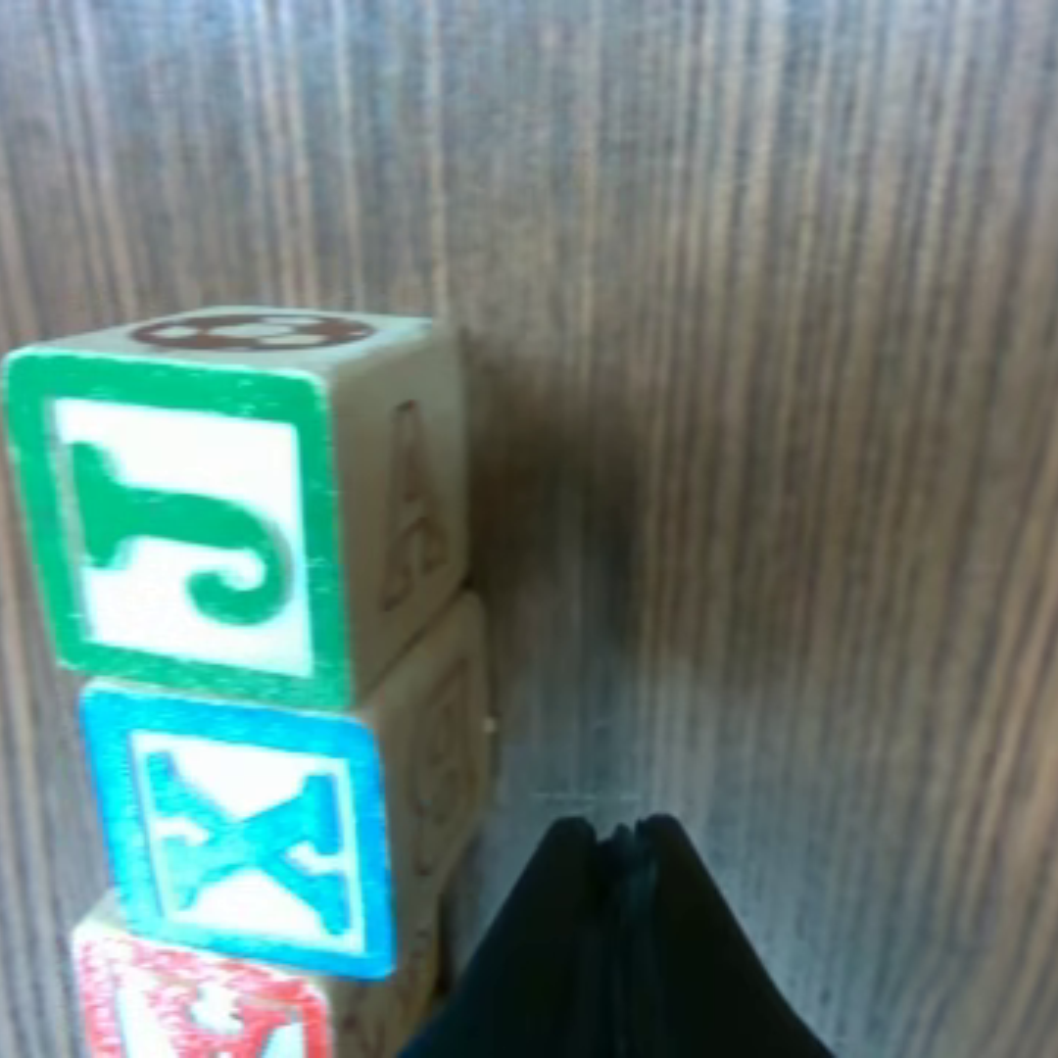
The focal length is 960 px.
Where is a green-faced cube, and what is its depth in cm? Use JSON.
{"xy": [239, 436], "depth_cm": 7.5}
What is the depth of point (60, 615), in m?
0.084
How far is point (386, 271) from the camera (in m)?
0.099
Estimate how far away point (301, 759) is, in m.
0.084
